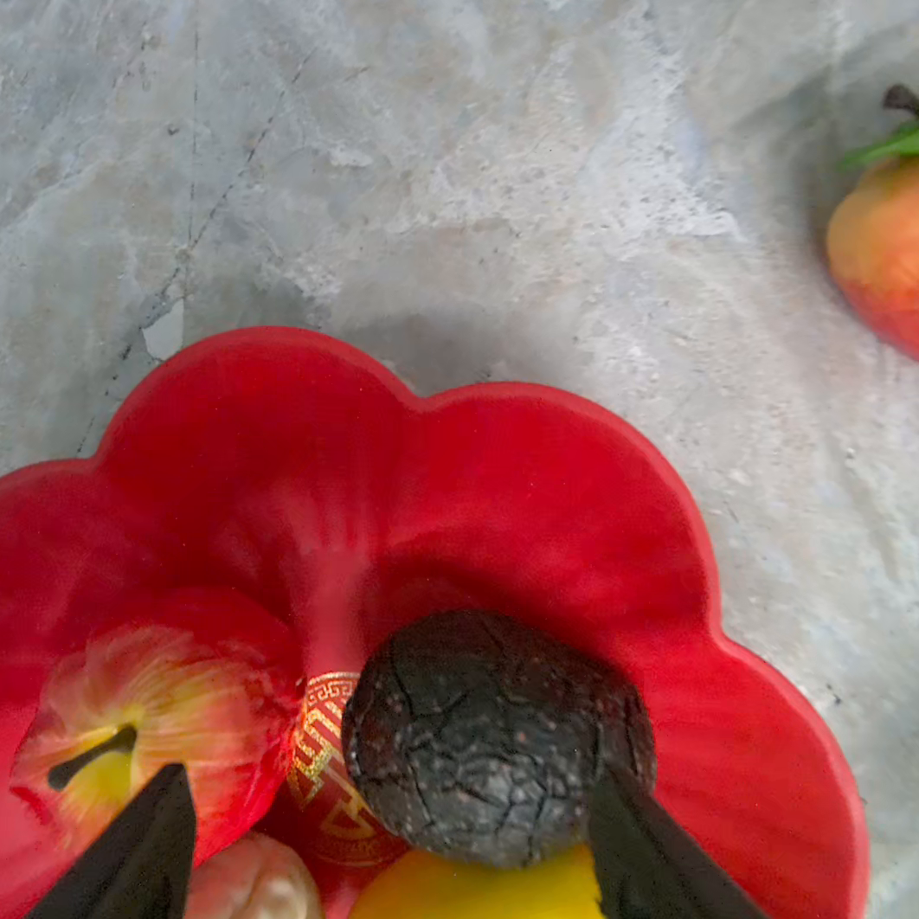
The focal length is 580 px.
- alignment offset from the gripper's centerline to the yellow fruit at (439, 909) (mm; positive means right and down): 13, 69
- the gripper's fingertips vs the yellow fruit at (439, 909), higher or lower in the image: higher
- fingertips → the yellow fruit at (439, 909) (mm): 73
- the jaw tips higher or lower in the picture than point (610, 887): higher
